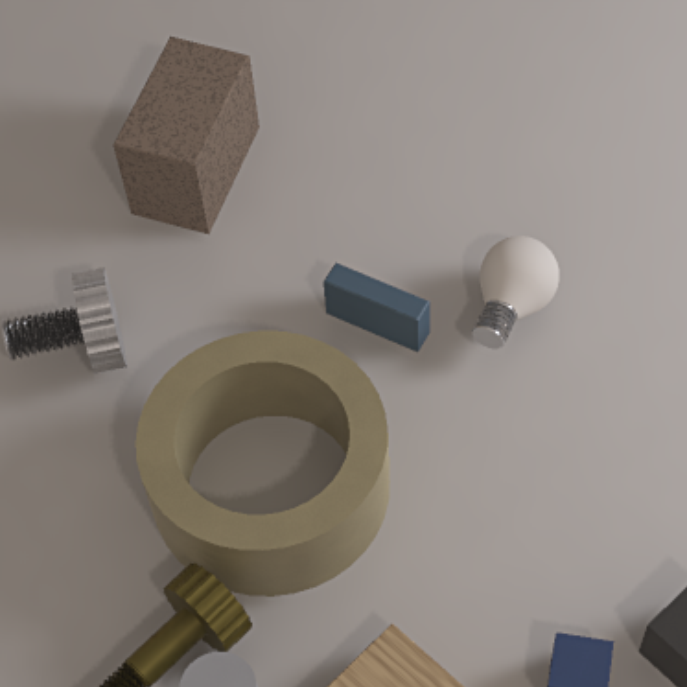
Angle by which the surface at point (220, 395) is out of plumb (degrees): 0 degrees
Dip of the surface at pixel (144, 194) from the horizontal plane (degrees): 90 degrees
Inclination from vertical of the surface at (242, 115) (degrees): 0 degrees
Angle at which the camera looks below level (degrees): 57 degrees
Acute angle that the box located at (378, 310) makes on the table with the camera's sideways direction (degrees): 28 degrees
